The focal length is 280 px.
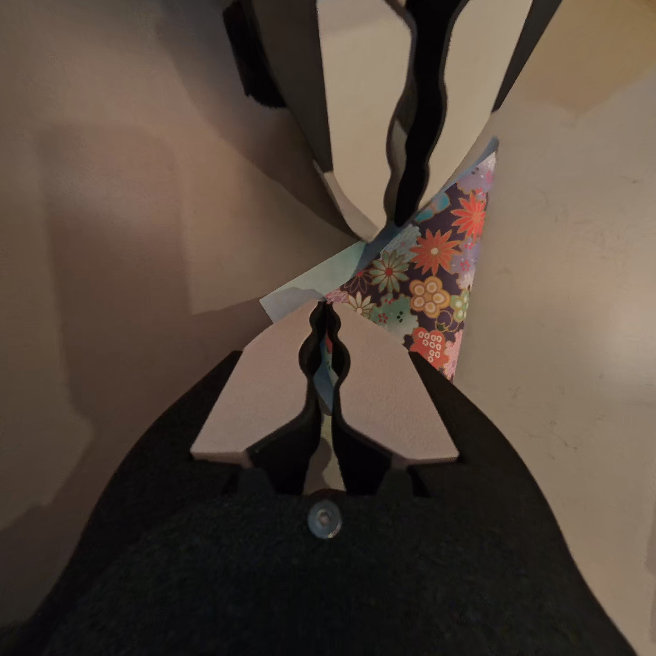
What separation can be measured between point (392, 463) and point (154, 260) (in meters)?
0.13

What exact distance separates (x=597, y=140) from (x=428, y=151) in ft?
0.59

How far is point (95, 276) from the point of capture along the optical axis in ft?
0.39

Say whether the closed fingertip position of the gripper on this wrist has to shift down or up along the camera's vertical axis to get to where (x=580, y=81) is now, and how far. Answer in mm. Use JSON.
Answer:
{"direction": "up", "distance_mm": 153}

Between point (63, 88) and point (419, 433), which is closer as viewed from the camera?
point (419, 433)

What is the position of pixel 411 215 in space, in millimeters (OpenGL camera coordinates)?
(40, 53, -130)

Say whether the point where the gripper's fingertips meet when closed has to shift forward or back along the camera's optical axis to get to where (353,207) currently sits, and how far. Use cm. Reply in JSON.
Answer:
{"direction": "back", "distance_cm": 3.0}

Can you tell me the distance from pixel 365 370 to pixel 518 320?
0.15 m

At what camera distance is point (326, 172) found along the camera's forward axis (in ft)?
0.32

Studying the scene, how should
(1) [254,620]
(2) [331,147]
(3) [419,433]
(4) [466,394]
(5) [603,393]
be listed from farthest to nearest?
(5) [603,393], (4) [466,394], (2) [331,147], (3) [419,433], (1) [254,620]

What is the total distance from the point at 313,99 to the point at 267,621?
0.11 metres

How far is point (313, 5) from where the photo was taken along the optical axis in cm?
6.2

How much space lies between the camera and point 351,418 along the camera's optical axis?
0.235 ft

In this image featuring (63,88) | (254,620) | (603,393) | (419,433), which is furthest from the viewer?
(603,393)

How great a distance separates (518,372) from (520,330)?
2.8cm

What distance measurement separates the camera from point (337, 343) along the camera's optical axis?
99 millimetres

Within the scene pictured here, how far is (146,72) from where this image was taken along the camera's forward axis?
0.12m

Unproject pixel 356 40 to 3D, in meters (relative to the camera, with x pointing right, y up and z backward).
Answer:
(0.007, 0.073, -0.070)

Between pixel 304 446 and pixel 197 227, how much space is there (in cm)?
11.1

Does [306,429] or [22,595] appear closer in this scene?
[306,429]

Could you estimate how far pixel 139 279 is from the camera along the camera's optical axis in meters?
0.12

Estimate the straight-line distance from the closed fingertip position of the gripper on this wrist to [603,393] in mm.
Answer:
224

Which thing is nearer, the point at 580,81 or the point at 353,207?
the point at 353,207

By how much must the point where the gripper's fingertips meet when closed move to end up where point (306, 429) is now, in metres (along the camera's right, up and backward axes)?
(-0.005, -0.037, 0.073)

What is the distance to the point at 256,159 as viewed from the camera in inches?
5.23

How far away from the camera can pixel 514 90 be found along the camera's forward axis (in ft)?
0.56

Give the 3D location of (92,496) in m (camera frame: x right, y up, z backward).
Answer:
(-0.105, -0.075, -0.123)
